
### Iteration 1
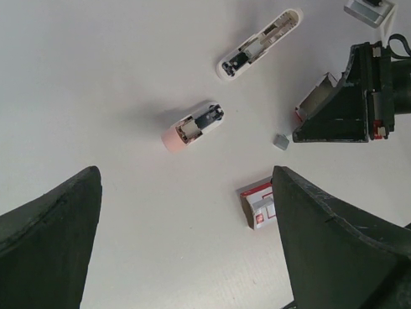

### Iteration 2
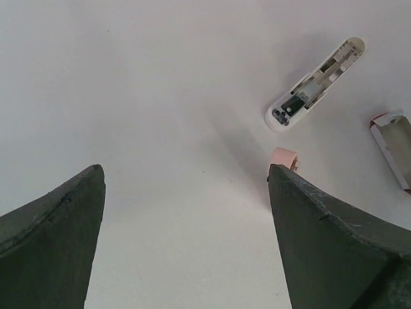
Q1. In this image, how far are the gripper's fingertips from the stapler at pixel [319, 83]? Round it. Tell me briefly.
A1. 9 inches.

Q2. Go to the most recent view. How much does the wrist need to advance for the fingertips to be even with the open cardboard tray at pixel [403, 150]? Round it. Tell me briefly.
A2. 5 inches in the pointing direction.

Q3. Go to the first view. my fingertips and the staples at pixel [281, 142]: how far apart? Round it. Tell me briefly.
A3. 12 inches away.

